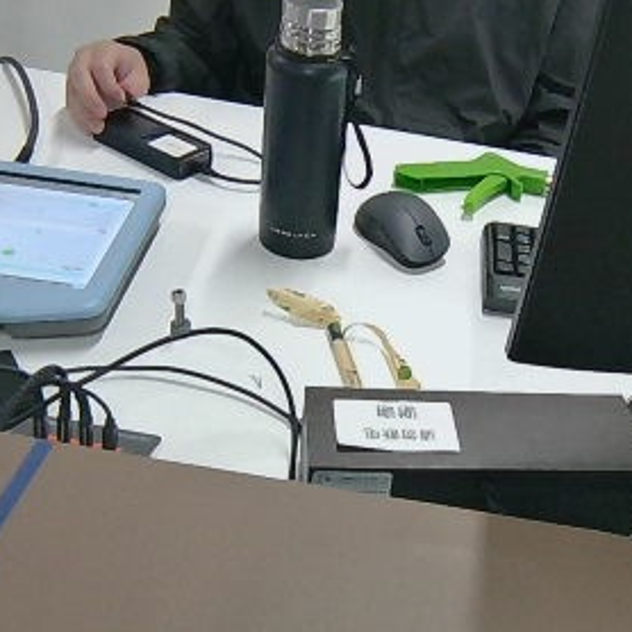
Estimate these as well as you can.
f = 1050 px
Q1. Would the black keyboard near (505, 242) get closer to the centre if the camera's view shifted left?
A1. no

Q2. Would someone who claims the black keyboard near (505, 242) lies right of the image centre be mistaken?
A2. no

